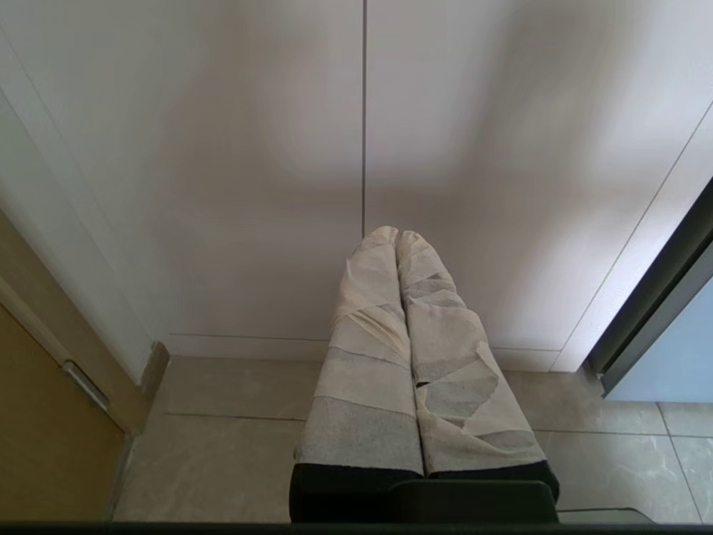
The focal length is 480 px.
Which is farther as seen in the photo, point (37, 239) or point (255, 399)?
point (255, 399)

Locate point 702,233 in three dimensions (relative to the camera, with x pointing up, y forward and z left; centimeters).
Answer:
(5.4, 77.7, -55.6)

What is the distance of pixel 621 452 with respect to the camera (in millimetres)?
1048

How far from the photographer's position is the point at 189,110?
25.75 inches

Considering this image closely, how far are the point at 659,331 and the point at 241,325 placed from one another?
835 millimetres

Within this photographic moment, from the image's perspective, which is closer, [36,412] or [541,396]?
[36,412]

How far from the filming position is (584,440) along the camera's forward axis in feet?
3.496

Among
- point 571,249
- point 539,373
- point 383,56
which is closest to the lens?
point 383,56

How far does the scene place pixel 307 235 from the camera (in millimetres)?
839

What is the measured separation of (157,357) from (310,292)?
0.430 m

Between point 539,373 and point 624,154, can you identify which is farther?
point 539,373

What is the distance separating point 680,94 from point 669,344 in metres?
0.497

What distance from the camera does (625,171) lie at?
2.341 feet

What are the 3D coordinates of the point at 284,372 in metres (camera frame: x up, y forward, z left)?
(-0.254, 1.164, 0.174)

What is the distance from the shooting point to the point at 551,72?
23.82 inches

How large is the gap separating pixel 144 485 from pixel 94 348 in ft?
1.104

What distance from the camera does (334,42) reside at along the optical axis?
583 mm

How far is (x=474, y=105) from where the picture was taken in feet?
2.110

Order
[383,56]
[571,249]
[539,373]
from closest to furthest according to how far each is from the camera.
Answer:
[383,56], [571,249], [539,373]

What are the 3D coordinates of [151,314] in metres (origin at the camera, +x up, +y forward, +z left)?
(-0.103, 1.040, 0.444)

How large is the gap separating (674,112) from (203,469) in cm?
104.5

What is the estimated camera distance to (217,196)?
0.775 meters

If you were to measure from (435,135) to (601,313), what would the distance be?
0.561 metres
